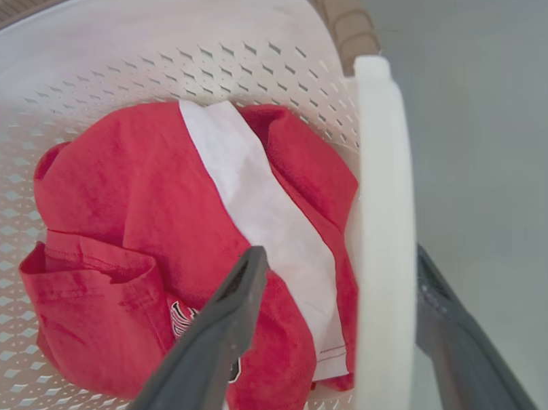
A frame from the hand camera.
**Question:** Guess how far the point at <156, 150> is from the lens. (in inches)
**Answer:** about 8.2 inches

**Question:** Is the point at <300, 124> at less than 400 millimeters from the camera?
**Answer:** yes

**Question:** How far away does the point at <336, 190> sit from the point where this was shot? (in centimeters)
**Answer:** about 19.3 centimeters

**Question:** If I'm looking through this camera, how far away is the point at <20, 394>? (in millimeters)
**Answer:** about 253 millimeters

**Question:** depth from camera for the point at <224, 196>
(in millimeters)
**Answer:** about 194 millimeters

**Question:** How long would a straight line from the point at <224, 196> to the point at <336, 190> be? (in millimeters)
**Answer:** about 64 millimeters

